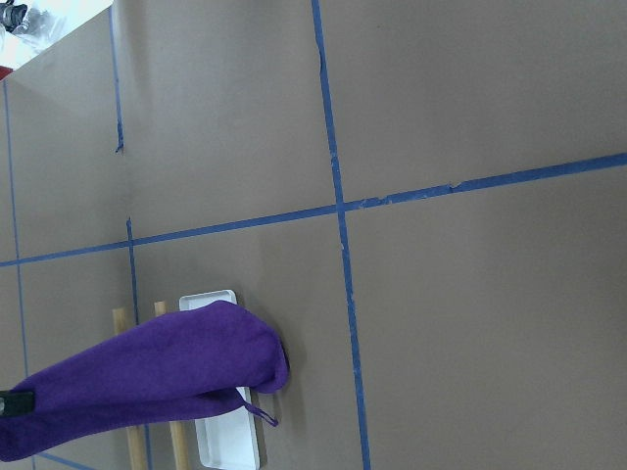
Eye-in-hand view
estimated depth of the surface at (244, 372) ... 52.8 centimetres
the surface at (407, 156) z distance from camera ... 47.2 centimetres
the surface at (227, 175) camera depth ... 61.8 centimetres
nearer item, the surface at (469, 170) vs the surface at (313, 195) ... The surface at (469, 170)
camera range to the surface at (69, 424) ... 46.2 centimetres
